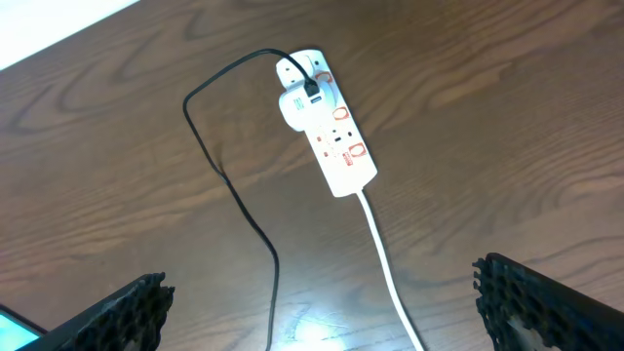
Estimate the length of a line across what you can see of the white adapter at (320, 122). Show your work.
Actual size ≈ 18.9 cm
Edges: (294, 65), (354, 193)
Apparent size = sqrt((354 - 294)^2 + (193 - 65)^2) = 141 px
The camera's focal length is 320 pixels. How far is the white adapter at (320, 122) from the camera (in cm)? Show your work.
Distance from the camera = focal length * actual size / apparent size = 320 * 18.9 / 141 = 42.9 cm
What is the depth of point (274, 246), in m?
0.44
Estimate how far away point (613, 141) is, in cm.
39.4
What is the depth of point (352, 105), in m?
0.44
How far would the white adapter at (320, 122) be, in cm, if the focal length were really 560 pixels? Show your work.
Distance from the camera = focal length * actual size / apparent size = 560 * 18.9 / 141 = 75.1 cm
